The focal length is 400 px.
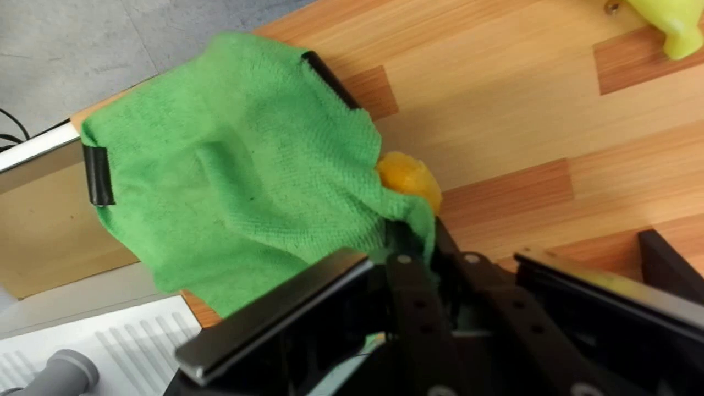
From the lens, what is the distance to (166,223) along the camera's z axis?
0.266 m

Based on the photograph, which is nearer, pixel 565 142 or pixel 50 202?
pixel 565 142

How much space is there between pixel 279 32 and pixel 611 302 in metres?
0.227

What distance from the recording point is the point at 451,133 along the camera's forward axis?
0.260 m

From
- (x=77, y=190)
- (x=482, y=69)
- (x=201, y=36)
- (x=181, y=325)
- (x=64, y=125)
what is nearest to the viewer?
(x=482, y=69)

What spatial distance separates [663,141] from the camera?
0.787 ft

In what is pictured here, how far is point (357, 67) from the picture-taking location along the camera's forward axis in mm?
252

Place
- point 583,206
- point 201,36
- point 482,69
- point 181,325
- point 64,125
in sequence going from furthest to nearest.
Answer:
point 201,36
point 181,325
point 64,125
point 583,206
point 482,69

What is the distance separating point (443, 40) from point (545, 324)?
19.1 centimetres

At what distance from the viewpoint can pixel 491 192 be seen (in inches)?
10.73

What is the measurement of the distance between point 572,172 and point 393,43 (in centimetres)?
14.0

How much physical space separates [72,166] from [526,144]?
1.396ft

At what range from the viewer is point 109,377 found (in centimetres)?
40.9

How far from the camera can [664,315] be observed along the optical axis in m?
0.098

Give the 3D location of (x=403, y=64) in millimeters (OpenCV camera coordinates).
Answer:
(32, -83, 247)

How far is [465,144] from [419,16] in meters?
0.083

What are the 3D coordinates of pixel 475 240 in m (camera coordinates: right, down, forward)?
(0.089, 0.030, 0.290)

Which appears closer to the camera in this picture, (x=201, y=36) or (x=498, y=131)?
(x=498, y=131)

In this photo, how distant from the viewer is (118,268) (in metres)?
0.489

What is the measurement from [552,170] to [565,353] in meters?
0.206

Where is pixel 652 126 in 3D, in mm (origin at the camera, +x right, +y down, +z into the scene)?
(177, -43, 237)

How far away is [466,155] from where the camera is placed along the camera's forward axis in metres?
0.264
